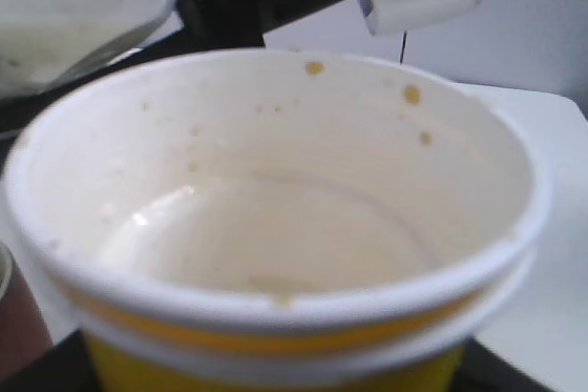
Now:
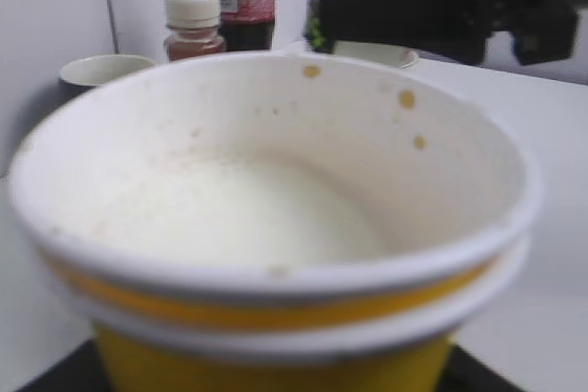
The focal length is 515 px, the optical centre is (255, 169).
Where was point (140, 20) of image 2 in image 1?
out of view
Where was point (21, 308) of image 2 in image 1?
out of view
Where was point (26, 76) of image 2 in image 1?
out of view
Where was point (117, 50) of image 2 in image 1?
out of view
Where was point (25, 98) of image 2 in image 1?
out of view
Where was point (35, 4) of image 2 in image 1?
out of view
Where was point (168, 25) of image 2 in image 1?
out of view
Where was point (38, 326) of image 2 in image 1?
out of view
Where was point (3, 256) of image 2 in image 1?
out of view
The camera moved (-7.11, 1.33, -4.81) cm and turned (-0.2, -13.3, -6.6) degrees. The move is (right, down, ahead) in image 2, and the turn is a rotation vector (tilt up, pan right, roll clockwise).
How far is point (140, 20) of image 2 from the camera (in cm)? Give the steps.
In image 1: out of view, so can't triangulate
Depth by eye ≈ 53.5 cm
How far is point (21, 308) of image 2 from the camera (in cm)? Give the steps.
In image 1: out of view, so can't triangulate
Depth by eye ≈ 29.8 cm
